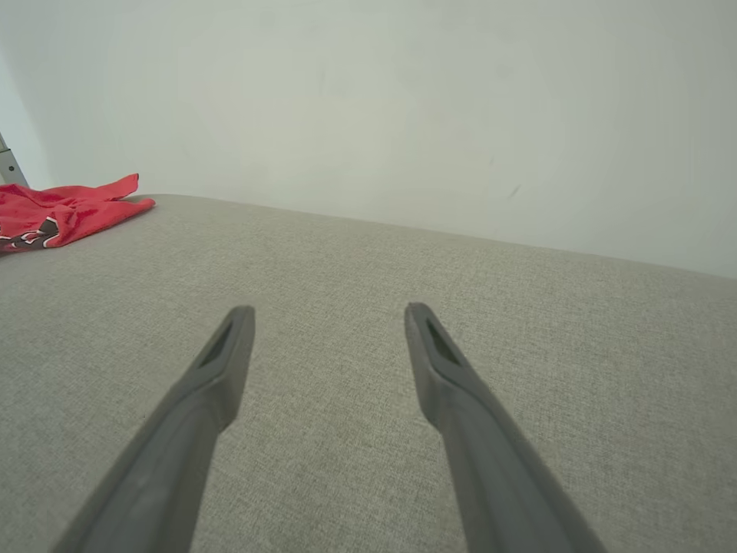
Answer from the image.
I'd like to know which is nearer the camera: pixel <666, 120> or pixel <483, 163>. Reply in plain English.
It's pixel <666, 120>.
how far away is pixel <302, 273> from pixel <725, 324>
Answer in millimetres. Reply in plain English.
About 276 mm.
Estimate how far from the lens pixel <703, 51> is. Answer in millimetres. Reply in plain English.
It's 358 mm away.
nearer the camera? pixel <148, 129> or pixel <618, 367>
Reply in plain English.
Pixel <618, 367>, by the look of it.
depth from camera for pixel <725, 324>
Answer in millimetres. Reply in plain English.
234 mm from the camera.
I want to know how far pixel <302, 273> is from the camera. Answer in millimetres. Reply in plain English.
Looks like 290 mm.
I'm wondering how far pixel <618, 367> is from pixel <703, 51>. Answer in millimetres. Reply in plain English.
Roughly 343 mm.
